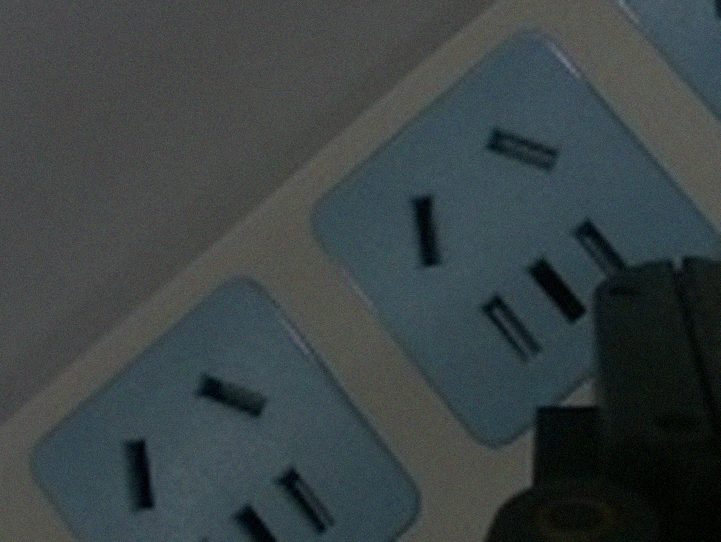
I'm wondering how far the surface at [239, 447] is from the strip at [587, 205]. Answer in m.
0.047

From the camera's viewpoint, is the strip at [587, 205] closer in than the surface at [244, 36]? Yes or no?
yes

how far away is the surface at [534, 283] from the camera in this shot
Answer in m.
0.113

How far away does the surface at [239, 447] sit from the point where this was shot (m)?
0.121

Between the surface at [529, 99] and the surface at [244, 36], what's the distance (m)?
0.059

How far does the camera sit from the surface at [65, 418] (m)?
0.129

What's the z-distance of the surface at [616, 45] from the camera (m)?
0.113

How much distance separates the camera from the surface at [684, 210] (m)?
0.108

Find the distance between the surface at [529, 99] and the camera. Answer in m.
0.115

